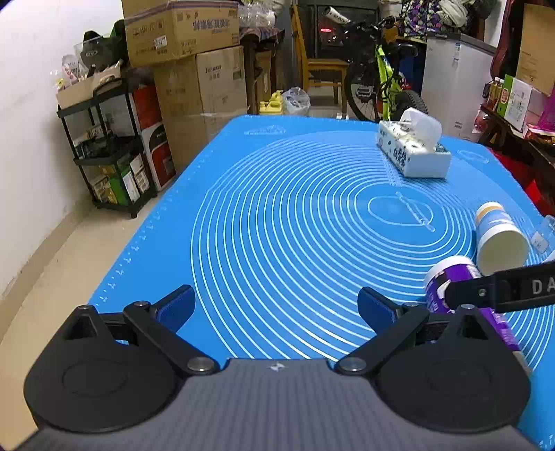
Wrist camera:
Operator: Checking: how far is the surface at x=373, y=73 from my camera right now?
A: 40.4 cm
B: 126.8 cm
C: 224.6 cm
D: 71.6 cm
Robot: B
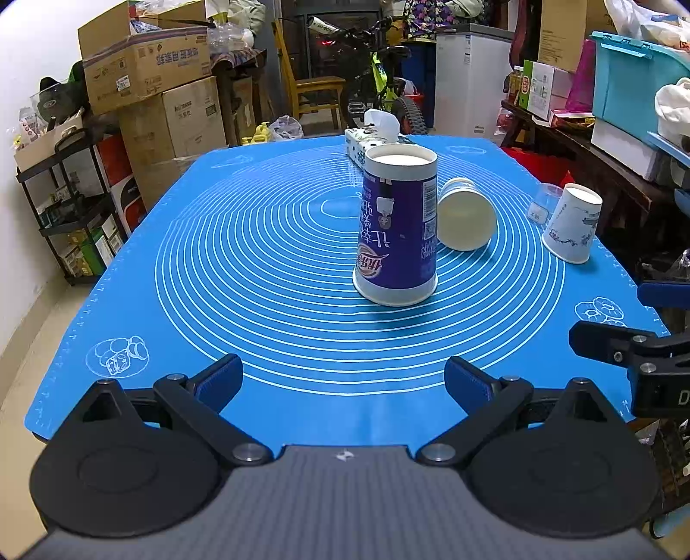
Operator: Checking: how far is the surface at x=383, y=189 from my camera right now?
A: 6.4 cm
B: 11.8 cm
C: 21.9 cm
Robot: C
